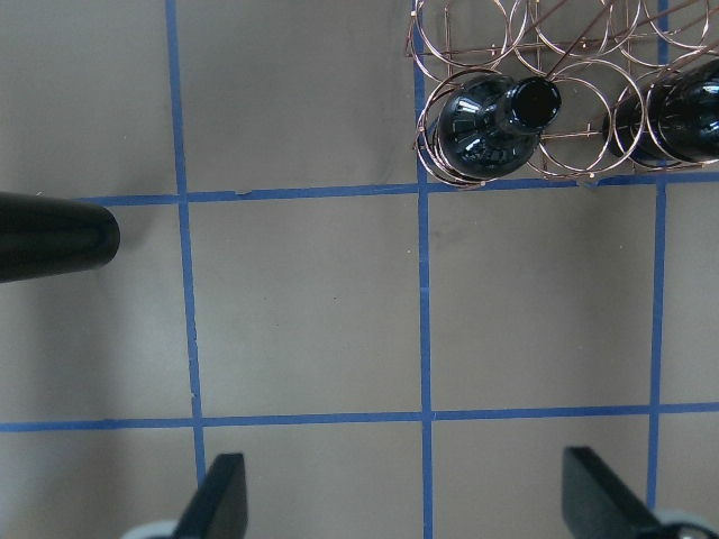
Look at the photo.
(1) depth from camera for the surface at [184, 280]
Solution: 0.541 m
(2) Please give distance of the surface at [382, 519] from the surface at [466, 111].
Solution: 0.441 m
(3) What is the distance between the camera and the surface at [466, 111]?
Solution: 0.347 m
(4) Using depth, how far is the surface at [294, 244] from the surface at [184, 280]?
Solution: 0.121 m
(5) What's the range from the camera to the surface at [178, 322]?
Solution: 0.546 m
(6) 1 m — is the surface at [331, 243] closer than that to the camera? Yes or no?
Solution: Yes
